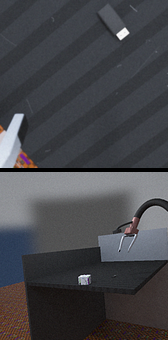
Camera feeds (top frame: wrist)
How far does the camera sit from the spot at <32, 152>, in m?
Roughly 0.314 m.
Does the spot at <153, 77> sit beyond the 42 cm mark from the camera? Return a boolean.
false
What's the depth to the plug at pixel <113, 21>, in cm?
Roughly 27.4 cm.
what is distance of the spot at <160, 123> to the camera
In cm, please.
I'd estimate 29.8 cm.
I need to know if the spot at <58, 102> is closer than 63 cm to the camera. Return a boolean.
true
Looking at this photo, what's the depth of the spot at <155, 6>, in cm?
27.5 cm.
